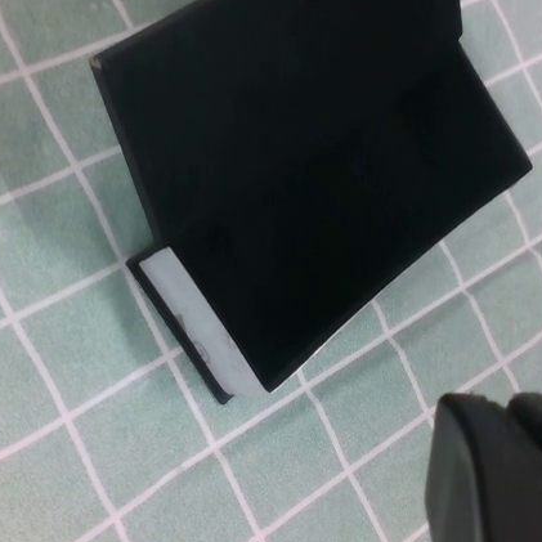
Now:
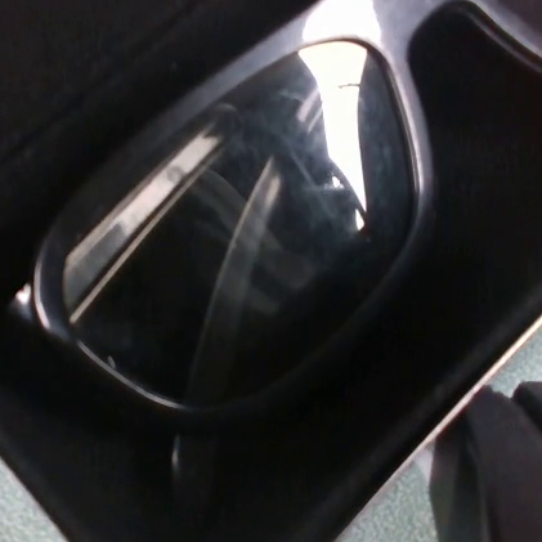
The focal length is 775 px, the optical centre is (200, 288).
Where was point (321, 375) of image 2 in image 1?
[300, 285]
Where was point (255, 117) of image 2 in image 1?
[298, 193]
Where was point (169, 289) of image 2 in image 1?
[260, 245]
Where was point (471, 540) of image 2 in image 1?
on the gripper
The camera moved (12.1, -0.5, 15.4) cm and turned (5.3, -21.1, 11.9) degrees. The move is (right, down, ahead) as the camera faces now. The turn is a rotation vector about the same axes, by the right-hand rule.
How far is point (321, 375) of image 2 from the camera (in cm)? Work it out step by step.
Same point in image 1: (300, 285)
Lens distortion: small
Corrected for the turn = (300, 285) rotated by (-5.3, 21.1, -11.9) degrees = (623, 306)
Disparity in x = 623 - 321 = 302 px
Pixels from centre = 623 - 200 = 423 px
Depth = (focal length * move right - pixels from centre * move ahead) / disparity = (775 * 12.1 - 423 * 15.4) / 302 = (9377.5 - 6514.2) / 302 = 2863.3 / 302 = 9.5 cm
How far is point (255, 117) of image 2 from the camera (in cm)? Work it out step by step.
Same point in image 1: (298, 193)
Lens distortion: small
Corrected for the turn = (298, 193) rotated by (-5.3, 21.1, -11.9) degrees = (595, 206)
Disparity in x = 595 - 255 = 340 px
Pixels from centre = 595 - 200 = 395 px
Depth = (focal length * move right - pixels from centre * move ahead) / disparity = (775 * 12.1 - 395 * 15.4) / 340 = (9377.5 - 6083) / 340 = 3294.5 / 340 = 9.7 cm
